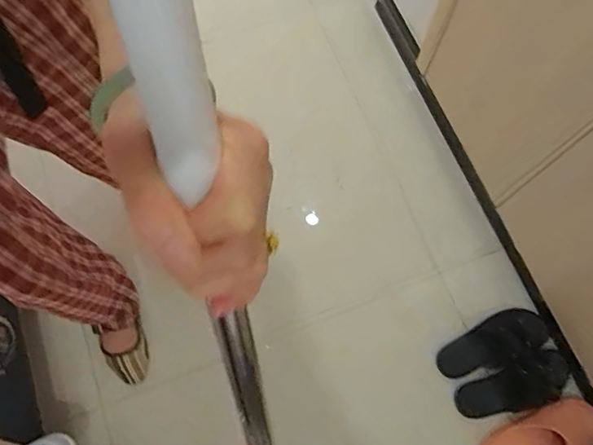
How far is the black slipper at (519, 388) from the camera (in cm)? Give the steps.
Opposite edges: (460, 412), (568, 366)
Physical size across the view: about 24.1 cm
Size in the image = sqrt((568 - 460)^2 + (412 - 366)^2) = 117 px
Focal length: about 480 px
Distance = focal length * physical size / size in the image = 480 * 24.1 / 117 = 98.9 cm
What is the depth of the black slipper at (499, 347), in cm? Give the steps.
Opposite edges: (438, 369), (542, 318)
Physical size across the view: about 24.5 cm
Size in the image = sqrt((542 - 438)^2 + (369 - 318)^2) = 116 px
Distance = focal length * physical size / size in the image = 480 * 24.5 / 116 = 101.4 cm
